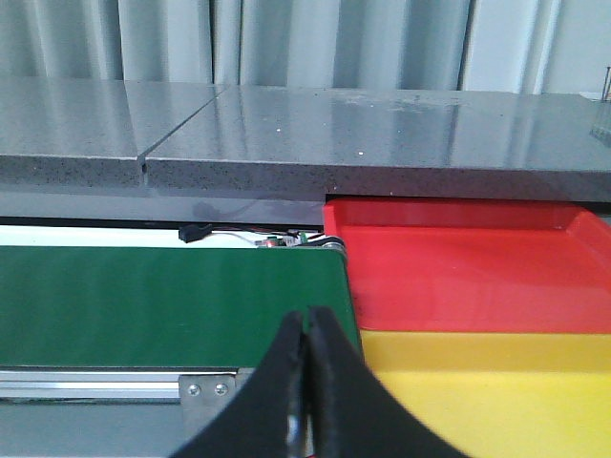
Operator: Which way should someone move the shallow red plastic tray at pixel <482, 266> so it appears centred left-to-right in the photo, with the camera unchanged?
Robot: Left.
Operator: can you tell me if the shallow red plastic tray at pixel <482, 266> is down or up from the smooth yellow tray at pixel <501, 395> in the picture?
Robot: Up.
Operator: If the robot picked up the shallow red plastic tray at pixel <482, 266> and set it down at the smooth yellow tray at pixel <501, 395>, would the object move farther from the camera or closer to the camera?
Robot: Closer.
